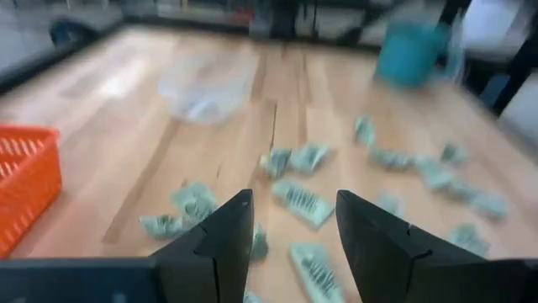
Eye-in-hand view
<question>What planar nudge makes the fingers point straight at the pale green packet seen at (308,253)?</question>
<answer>1.9 cm to the right and 9.1 cm down, then it's aligned.</answer>
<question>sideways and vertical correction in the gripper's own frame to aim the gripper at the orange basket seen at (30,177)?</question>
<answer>The sideways and vertical offset from the gripper's axis to the orange basket seen at (30,177) is 19.2 cm to the left and 3.0 cm down.</answer>
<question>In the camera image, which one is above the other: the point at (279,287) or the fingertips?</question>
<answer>The fingertips appear above the point at (279,287) in the camera image.</answer>
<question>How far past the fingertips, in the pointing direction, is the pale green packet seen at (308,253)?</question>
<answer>Close to 7.7 cm.</answer>
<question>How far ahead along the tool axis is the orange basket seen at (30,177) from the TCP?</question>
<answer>Approximately 8.8 cm.</answer>
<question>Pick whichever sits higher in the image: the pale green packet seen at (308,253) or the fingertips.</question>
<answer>The fingertips are higher in the image.</answer>
